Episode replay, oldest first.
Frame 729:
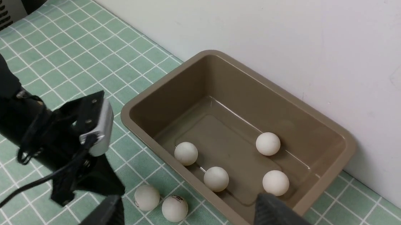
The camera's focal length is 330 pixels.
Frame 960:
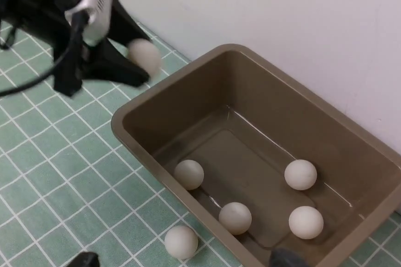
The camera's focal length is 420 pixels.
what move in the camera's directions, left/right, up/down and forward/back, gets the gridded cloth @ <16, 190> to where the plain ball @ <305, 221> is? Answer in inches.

Right 14.4 in; down 1.4 in; back 2.4 in.

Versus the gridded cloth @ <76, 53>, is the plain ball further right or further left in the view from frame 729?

Right.

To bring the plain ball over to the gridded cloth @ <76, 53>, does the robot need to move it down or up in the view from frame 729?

Up.

